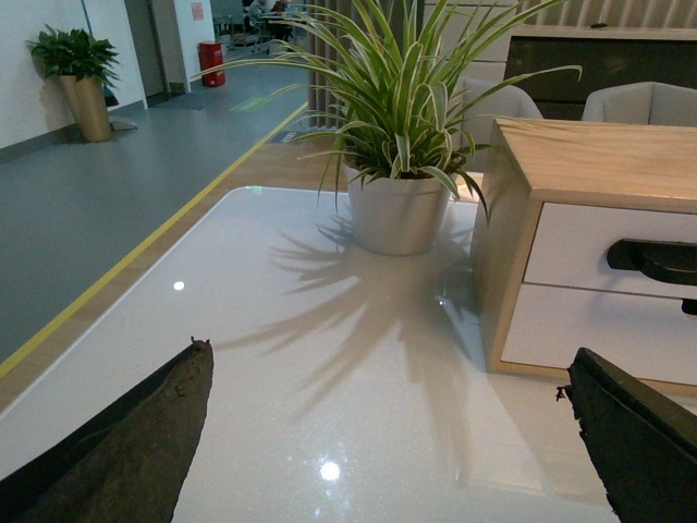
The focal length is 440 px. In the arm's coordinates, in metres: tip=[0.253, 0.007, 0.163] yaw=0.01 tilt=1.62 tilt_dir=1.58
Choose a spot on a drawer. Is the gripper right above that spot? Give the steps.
Drawer: pixel (587, 244)
Going straight down, the gripper lands: below the picture
Offset right in the picture ≈ 0.196 m
Offset up in the picture ≈ 0.249 m
Picture right, in the arm's axes = (cos(yaw), sin(yaw)) = (cos(0.01), sin(0.01)) = (1.000, 0.010)
Picture up, in the arm's axes = (-sin(yaw), cos(yaw)) = (-0.010, 1.000)
Move = offset right × picture right + offset up × picture up = 0.196 × (1.000, 0.010) + 0.249 × (-0.010, 1.000) = (0.194, 0.251) m
Target = tip + move = (0.253, 0.007) + (0.194, 0.251) = (0.447, 0.258) m
Length of the move = √(0.194² + 0.251²) = 0.317 m
Lined up (within 0.02 m)? 0.317 ≥ 0.02, so no
